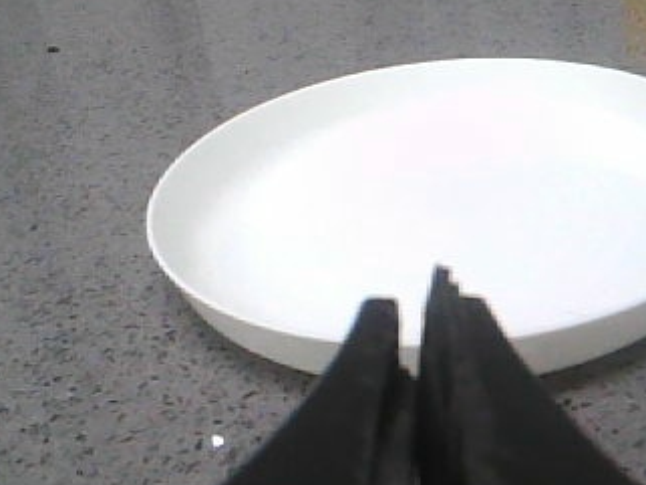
(1) depth from camera for the white plate at (x=457, y=198)
I need it in cm. No need to be exact. Answer in JSON.
Solution: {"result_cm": 33}
(2) depth from camera for the surface at (x=270, y=178)
I need it in cm. No need to be exact. Answer in JSON.
Solution: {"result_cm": 35}
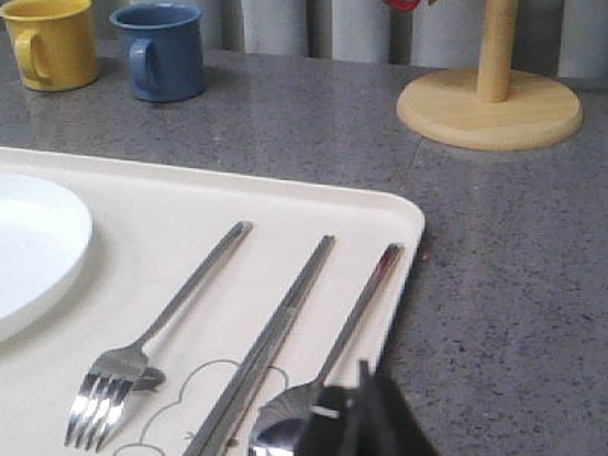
(3) depth from camera for the chopsticks at (x=263, y=361)
I need it in cm. No need to be exact. Answer in JSON.
Solution: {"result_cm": 36}
(4) depth from camera for the surface at (x=508, y=255)
I need it in cm. No need to be exact. Answer in JSON.
Solution: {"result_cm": 43}
